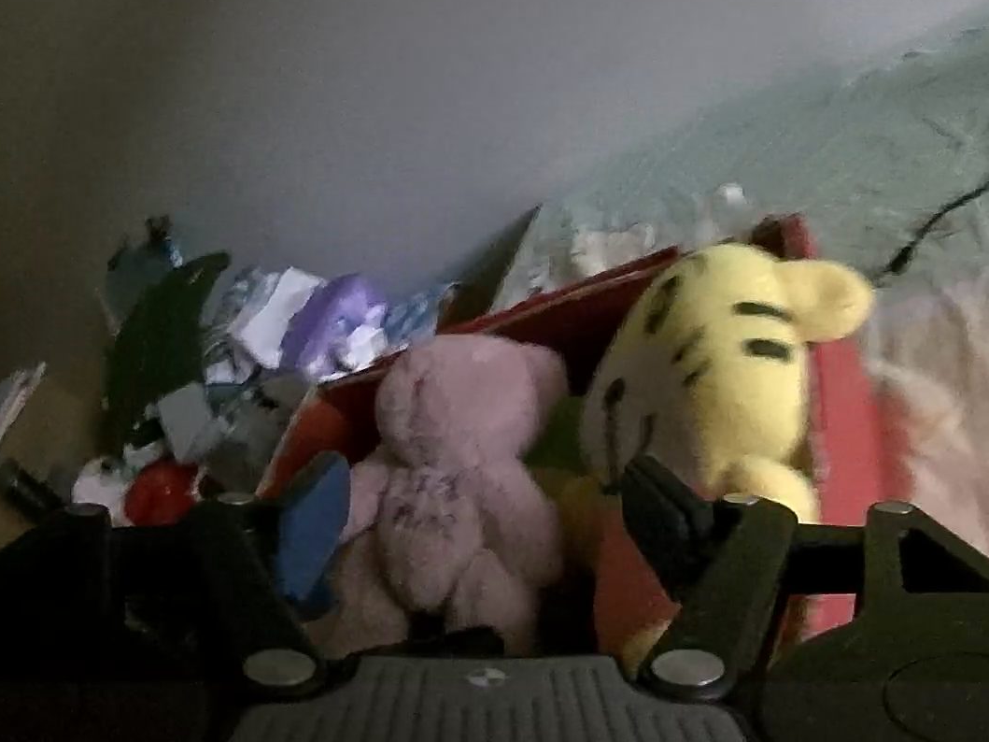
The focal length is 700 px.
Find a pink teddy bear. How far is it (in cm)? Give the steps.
Pixel: (449, 529)
Edge pixels: (441, 613), (488, 336)
Apparent size = sqrt((488 - 441)**2 + (613 - 336)**2) = 281 px
Real size ~ 10.3 cm
Distance from the camera = focal length * real size / apparent size = 700 * 10.3 / 281 = 25.7 cm
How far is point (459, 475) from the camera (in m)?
0.240
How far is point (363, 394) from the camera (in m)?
0.389
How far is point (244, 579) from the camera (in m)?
0.071
